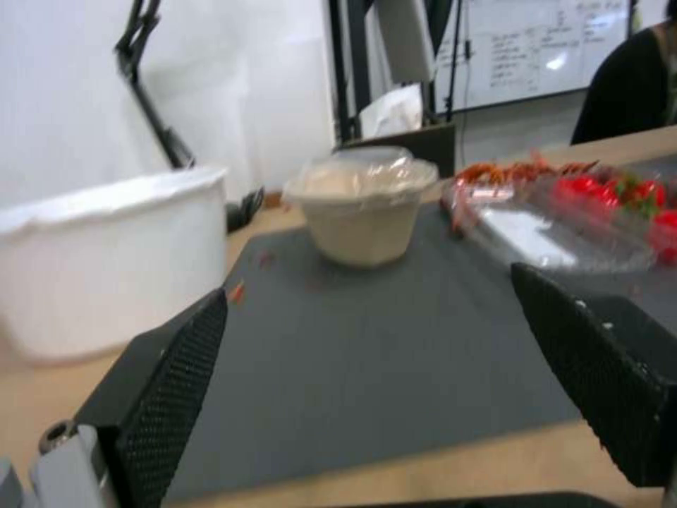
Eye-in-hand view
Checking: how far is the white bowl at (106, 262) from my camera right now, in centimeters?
It's about 26.0 centimeters away.
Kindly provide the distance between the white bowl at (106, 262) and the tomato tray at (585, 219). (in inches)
It comes to 15.4 inches.
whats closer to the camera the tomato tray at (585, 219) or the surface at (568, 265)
The surface at (568, 265).
